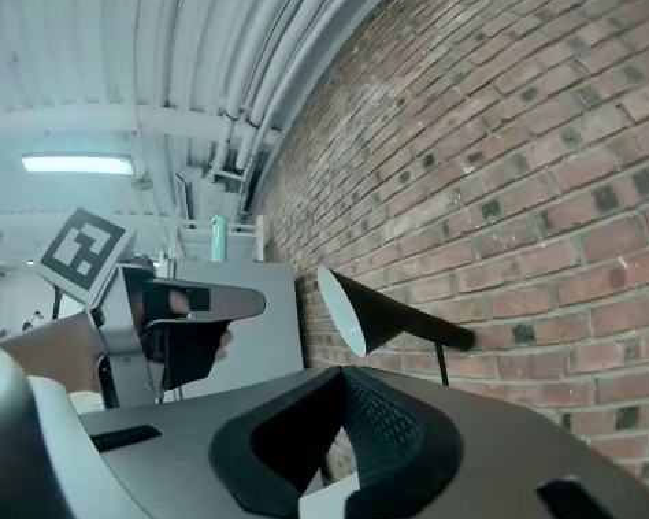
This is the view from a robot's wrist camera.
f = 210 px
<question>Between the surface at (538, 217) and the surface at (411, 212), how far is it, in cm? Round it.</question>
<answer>28 centimetres.</answer>
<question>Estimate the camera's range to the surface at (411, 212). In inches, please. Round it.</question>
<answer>19 inches.</answer>
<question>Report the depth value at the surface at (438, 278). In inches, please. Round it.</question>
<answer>16 inches.</answer>
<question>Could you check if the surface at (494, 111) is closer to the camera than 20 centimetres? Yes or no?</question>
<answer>No.</answer>
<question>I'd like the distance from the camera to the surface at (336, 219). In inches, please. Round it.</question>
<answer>30 inches.</answer>
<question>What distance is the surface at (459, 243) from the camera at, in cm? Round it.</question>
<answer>37 centimetres.</answer>
